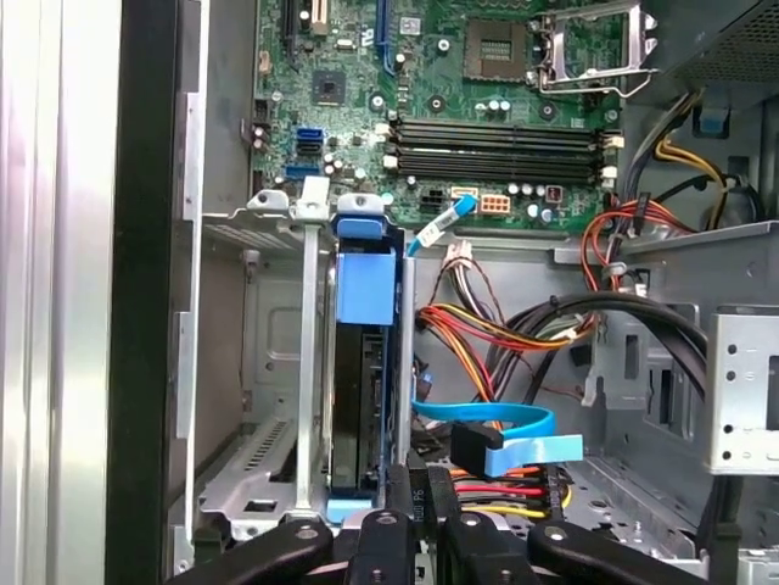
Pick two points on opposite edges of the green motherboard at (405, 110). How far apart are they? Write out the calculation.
Real size ~ 24.0 cm
Edge pixels: (256, 106), (618, 118)
Size in the image = sqrt((618 - 256)**2 + (118 - 106)**2) = 362 px
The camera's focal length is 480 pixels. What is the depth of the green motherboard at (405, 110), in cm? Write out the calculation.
Distance = focal length * real size / size in the image = 480 * 24.0 / 362 = 31.8 cm
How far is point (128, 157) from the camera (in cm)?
15.9
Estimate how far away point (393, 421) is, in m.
0.189
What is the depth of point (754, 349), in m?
0.179
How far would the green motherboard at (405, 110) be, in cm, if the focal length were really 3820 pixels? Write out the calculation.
Distance = focal length * real size / size in the image = 3820 * 24.0 / 362 = 253.3 cm
